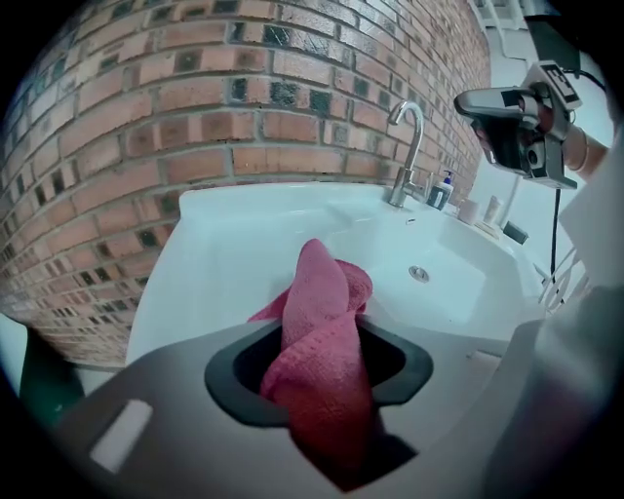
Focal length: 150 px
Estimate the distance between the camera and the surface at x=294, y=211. Measured from the camera, the surface at x=294, y=211 is 11.8 inches away.
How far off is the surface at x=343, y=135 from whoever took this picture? The scene depth at the surface at x=343, y=135 is 11.0 inches.
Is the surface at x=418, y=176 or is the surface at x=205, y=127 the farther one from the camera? Checking the surface at x=418, y=176 against the surface at x=205, y=127, the farther from the camera turns out to be the surface at x=418, y=176.
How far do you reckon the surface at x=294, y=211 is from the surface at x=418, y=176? The surface at x=294, y=211 and the surface at x=418, y=176 are 20.5 inches apart.
